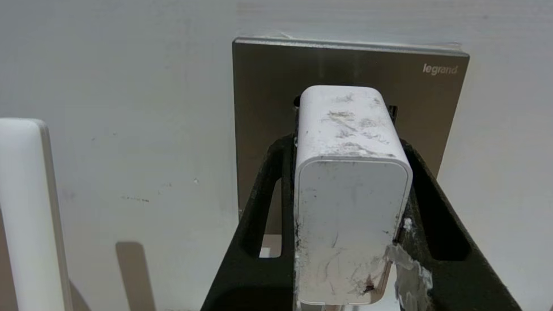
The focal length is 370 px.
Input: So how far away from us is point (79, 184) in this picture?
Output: Maybe 17.5 cm.
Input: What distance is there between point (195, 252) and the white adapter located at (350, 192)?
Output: 12.0 cm
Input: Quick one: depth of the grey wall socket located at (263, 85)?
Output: 13.8 cm.
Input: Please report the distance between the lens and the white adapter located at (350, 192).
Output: I'd estimate 9.5 cm.
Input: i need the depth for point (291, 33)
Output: 13.6 cm or so.
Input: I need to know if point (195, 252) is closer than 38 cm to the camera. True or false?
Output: True
